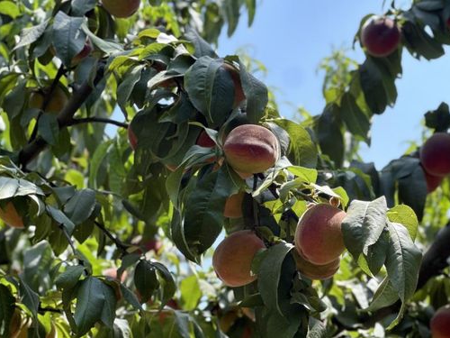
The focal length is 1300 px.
I want to know how far the elongated leaf at (402,260) is from the camera. Tell me briefly.
Approximately 1.31 meters.
How far is the tree branch at (61,120) from me, looking through this camera? Tell me briefly.
Maybe 1.89 meters.
Pixel (363,133) from the tree branch at (61,120), distance? Tell me briefly.
Straight line: 0.63 meters.
The green leaf at (207,209) to the thin twig at (96,121), how far? Tell me briefly.
Just about 0.54 meters.
The thin twig at (96,121) is less than 3.4 meters from camera, true?
yes
Compute the depth of the green leaf at (207,209) in camera coordinates. Tell me briefly.
Somewhere near 1.38 meters.
how far away is the peach at (320,234) from the camera in this shot
Tell me briefly.
Depth: 1.36 meters.
Let me know the depth of pixel (149,144). Tell me briefly.
Roughly 1.58 meters from the viewpoint.
